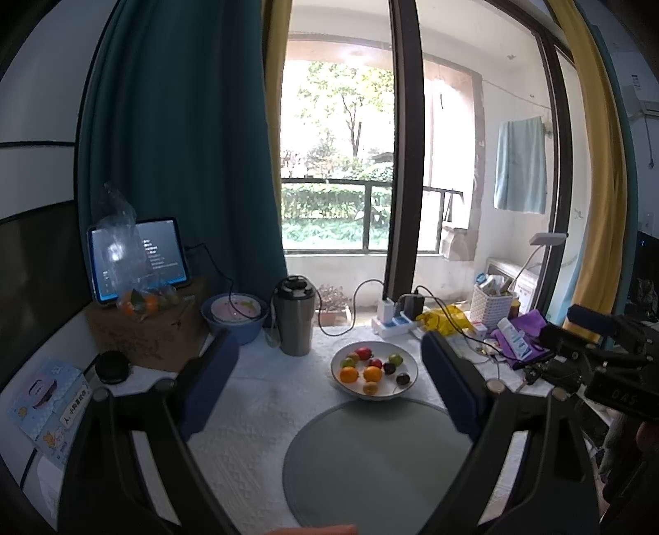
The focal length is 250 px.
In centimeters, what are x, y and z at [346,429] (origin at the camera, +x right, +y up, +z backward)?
(3.2, -26.6, -34.7)

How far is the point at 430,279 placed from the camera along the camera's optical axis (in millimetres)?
2197

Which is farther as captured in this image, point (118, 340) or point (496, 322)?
point (496, 322)

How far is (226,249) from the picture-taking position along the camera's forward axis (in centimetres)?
60.1

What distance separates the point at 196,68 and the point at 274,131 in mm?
278

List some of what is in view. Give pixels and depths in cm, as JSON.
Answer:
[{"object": "red apple", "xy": [363, 353], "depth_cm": 51.6}, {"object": "round grey-green mat", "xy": [371, 461], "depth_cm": 28.2}]

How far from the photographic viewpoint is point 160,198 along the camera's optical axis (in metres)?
0.49

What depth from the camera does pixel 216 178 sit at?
508 mm

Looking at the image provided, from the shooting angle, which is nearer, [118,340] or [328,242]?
[118,340]

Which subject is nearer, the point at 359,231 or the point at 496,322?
the point at 496,322

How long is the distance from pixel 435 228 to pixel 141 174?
2285 millimetres

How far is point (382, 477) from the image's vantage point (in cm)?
25.3

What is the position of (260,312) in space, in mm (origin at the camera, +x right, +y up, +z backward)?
(-155, -110, -560)

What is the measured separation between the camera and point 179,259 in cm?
52.8

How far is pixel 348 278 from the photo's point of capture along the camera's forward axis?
2.14 m

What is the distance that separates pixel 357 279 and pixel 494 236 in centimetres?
140.3

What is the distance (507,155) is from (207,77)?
6.090ft

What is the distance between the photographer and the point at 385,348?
0.53m
